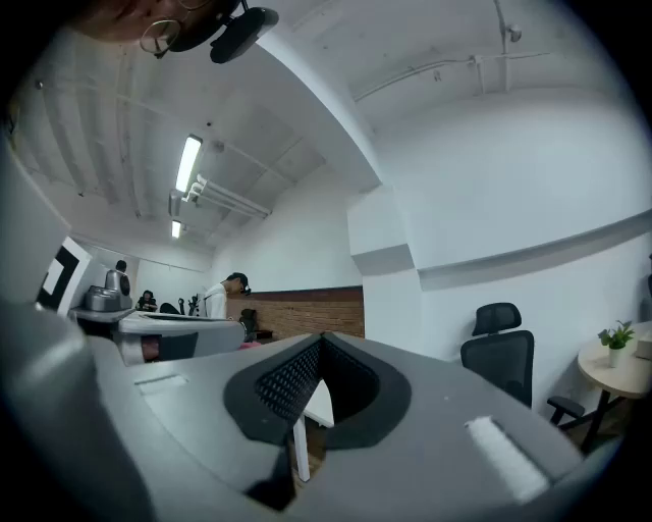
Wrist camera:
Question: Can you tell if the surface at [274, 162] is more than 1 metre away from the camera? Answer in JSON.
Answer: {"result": true}

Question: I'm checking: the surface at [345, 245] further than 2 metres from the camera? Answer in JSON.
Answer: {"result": false}

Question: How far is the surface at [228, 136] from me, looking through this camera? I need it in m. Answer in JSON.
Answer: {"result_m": 1.55}

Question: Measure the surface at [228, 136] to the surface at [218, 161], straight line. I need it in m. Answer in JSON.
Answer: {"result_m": 0.51}

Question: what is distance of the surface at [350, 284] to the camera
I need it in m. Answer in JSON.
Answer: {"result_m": 1.33}

